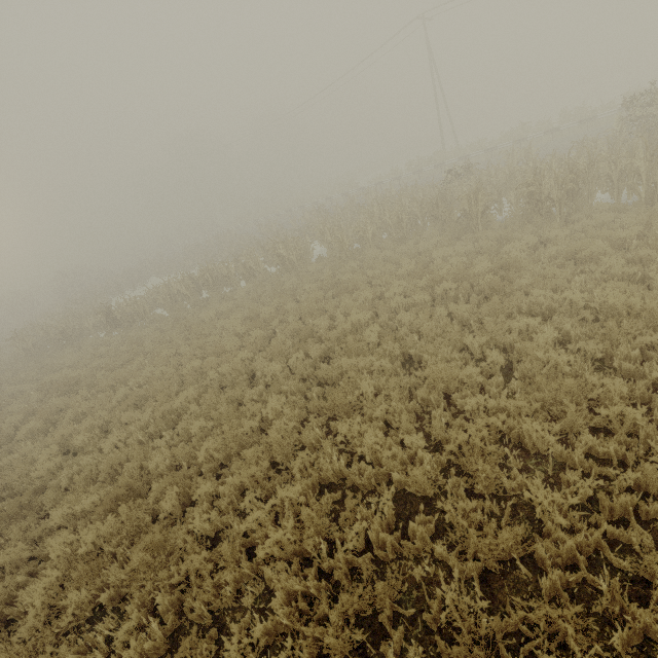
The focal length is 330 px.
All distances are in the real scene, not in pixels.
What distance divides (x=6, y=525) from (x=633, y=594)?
35.1 feet

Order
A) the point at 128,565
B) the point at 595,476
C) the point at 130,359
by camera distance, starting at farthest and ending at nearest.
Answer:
the point at 130,359
the point at 128,565
the point at 595,476

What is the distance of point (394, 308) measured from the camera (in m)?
10.0

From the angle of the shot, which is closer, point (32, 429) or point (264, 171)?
point (32, 429)

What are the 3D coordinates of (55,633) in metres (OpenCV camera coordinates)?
(-3.75, 4.17, 4.50)

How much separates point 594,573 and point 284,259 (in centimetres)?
1689

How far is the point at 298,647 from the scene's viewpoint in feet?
11.7

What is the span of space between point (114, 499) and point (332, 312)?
721 cm

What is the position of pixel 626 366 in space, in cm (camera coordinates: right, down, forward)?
(472, 60, 522)

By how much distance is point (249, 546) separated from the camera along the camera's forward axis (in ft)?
16.3

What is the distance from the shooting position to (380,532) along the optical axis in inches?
167

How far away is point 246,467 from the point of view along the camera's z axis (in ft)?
17.6

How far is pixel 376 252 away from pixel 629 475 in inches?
454

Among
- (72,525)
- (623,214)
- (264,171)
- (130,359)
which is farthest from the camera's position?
(264,171)

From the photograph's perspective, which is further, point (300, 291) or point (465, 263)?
point (300, 291)

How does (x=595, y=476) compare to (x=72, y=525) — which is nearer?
(x=595, y=476)

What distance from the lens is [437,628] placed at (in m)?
3.47

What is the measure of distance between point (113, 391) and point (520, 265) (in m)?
13.7

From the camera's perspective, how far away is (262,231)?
91.2 ft

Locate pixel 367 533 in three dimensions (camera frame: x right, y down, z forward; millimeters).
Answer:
(536, 2837, 4574)

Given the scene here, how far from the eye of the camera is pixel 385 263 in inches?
489

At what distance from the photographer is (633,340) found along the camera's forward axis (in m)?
5.60
